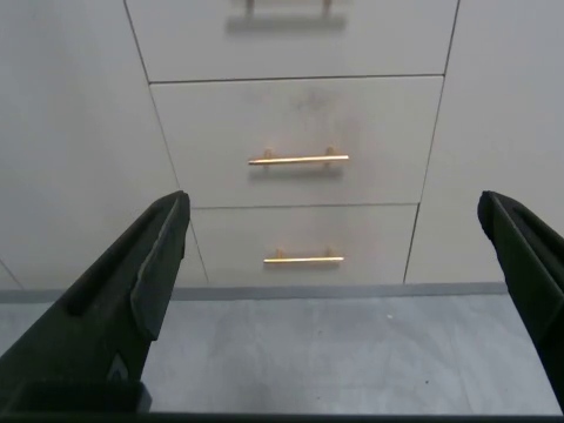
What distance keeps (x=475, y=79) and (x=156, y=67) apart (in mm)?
435

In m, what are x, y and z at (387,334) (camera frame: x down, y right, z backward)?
(0.249, 0.214, -0.769)

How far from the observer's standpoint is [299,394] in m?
0.70

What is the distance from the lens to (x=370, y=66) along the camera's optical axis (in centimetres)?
50.9

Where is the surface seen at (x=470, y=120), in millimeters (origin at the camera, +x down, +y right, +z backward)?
(-136, 281, -555)

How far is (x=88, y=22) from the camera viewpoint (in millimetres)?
499

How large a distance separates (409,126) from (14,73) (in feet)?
1.84

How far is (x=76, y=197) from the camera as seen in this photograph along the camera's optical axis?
709 mm

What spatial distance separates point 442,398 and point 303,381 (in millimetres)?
251

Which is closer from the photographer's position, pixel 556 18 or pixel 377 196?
pixel 556 18

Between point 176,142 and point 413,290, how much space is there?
0.58 meters

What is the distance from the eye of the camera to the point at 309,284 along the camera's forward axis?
861 mm

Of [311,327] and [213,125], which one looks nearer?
[213,125]

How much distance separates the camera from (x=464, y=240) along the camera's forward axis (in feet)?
2.38

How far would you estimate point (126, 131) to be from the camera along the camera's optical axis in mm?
606

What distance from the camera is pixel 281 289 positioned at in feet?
2.85

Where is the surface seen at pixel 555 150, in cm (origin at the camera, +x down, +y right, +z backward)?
(-9.7, 43.5, -58.2)

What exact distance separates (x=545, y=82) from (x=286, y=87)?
36.2 centimetres

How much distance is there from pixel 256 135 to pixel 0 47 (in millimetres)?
351

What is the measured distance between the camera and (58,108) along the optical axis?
0.59 meters

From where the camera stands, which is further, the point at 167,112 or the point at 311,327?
the point at 311,327
